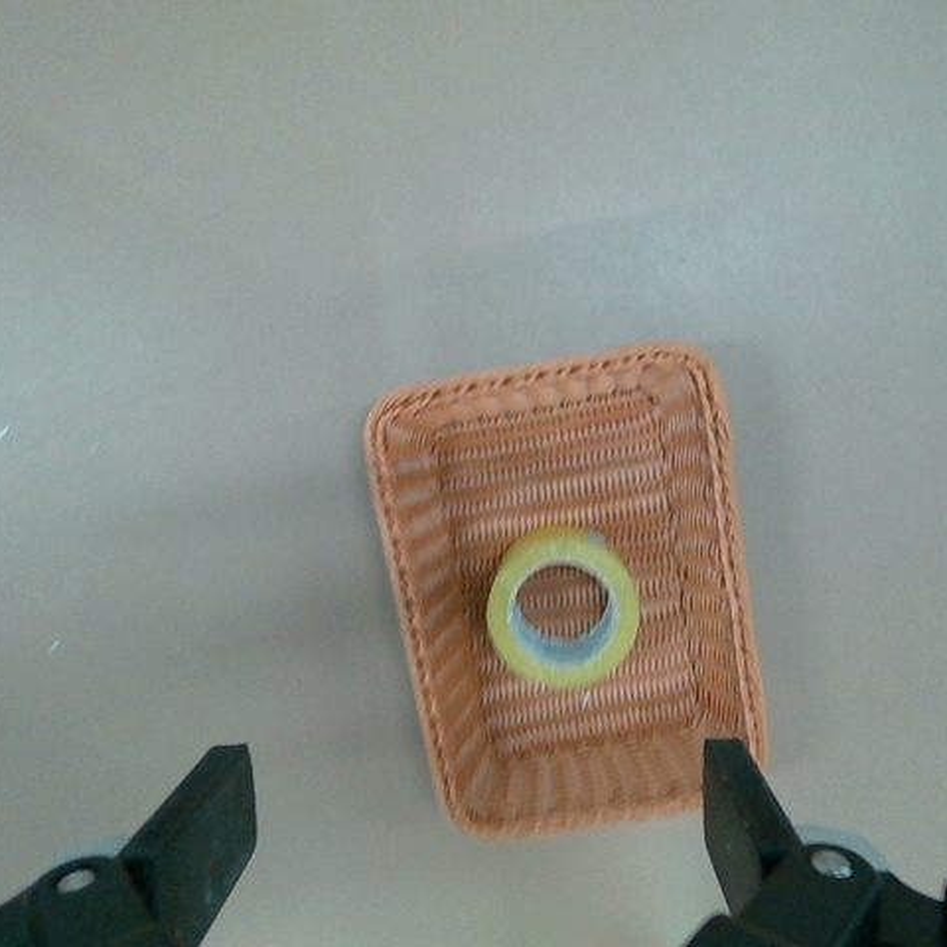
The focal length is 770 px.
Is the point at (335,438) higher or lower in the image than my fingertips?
higher
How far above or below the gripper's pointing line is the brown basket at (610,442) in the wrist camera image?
38 millimetres up
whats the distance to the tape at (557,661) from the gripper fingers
416 millimetres
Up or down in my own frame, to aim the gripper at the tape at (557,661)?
down
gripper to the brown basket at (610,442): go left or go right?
right
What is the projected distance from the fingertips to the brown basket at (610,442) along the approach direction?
409 millimetres
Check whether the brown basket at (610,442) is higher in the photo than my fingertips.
yes
